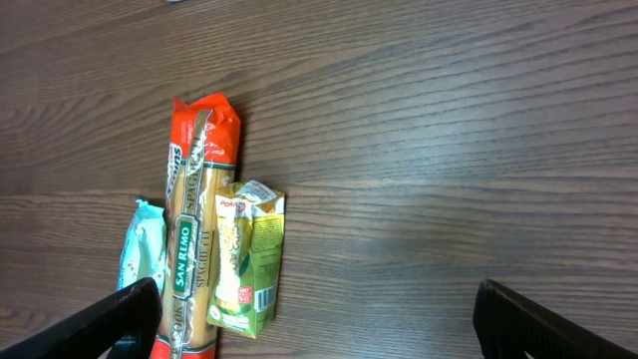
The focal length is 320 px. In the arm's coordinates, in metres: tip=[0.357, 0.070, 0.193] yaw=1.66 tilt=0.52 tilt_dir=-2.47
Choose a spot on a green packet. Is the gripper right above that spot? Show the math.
Green packet: at (249, 204)
Spot straight below the gripper: (386, 218)
Error right in the picture ≈ -0.114 m
Error up in the picture ≈ 0.012 m
Picture right, in the arm's axes = (cos(yaw), sin(yaw)) = (cos(1.66), sin(1.66)) = (-0.089, 0.996)
Picture up, in the arm's axes = (-sin(yaw), cos(yaw)) = (-0.996, -0.089)
Move = error right × picture right + error up × picture up = -0.114 × (-0.089, 0.996) + 0.012 × (-0.996, -0.089) = (-0.002, -0.115) m
Goal = tip + move = (0.357, 0.070) + (-0.002, -0.115) = (0.355, -0.045) m
Distance to move = √((-0.002)² + (-0.115)²) = 0.115 m
Lined up (within 0.02 m)? 0.115 ≥ 0.02, so no
